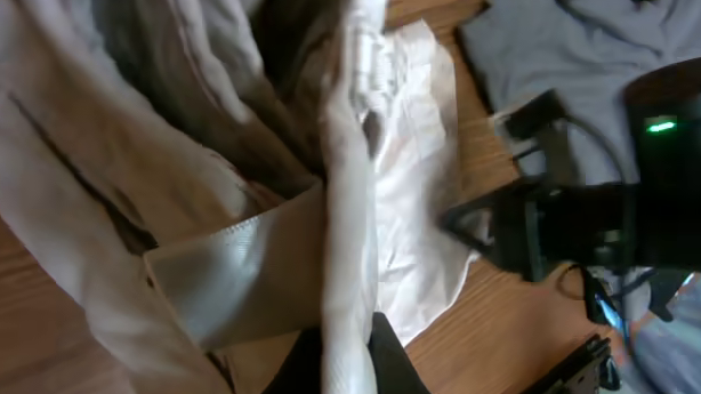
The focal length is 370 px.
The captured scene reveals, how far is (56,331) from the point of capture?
23.1cm

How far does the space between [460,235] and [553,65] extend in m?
0.244

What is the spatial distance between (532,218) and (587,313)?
398mm

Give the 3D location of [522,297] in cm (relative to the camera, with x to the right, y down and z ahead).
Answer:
(21.5, 12.5, 46.2)

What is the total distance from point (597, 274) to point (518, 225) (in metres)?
0.324

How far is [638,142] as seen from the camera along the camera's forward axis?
0.208m

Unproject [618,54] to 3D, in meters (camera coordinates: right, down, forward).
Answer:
(0.338, -0.180, 0.463)

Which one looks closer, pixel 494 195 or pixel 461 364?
pixel 494 195

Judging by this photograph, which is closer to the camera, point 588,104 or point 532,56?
point 532,56

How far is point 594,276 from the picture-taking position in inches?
19.90

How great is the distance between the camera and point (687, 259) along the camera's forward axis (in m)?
0.214

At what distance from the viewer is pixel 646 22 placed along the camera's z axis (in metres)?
0.461

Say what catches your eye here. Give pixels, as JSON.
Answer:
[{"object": "pinched cloth", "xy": [348, 276]}]

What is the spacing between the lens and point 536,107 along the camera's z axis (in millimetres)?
264

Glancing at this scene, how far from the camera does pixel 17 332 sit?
0.222 metres

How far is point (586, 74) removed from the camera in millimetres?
445

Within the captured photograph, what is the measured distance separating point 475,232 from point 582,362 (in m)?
0.359

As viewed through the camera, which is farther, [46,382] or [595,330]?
[595,330]
